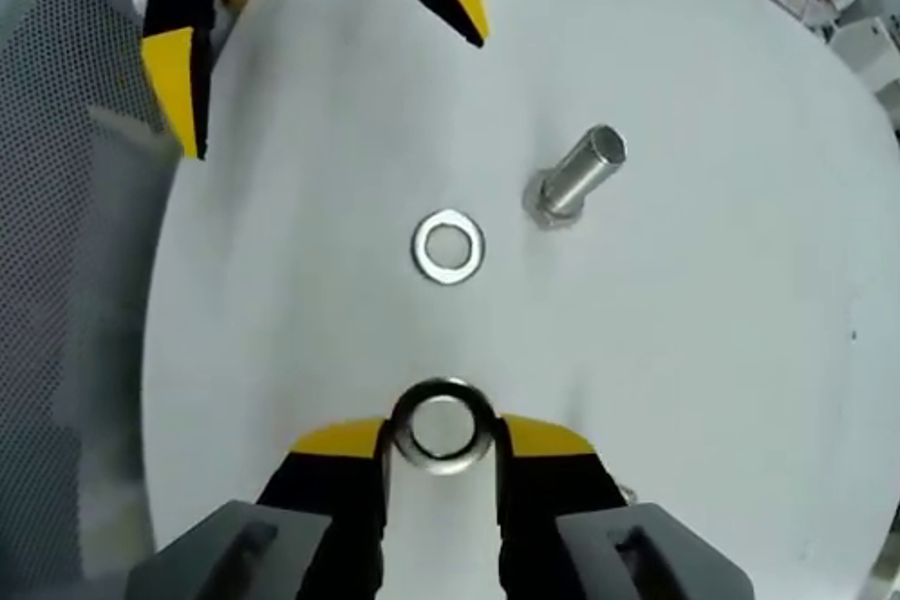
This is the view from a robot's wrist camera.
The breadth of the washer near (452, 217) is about 3 cm.
